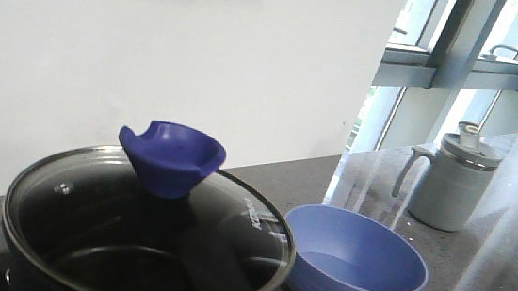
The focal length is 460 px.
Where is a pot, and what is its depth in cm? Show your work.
Position in the image: (182, 271)
Endpoints: (11, 280), (280, 283)
Apparent size = sqrt((280 - 11)**2 + (283 - 280)**2) = 269 px
True size ~ 14.2 cm
Distance from the camera = focal length * true size / apparent size = 460 * 14.2 / 269 = 24.3 cm
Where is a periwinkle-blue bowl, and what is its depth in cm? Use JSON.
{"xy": [353, 262], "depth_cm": 52.6}
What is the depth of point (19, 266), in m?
0.23
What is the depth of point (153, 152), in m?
0.27
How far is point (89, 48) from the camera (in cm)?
47.2
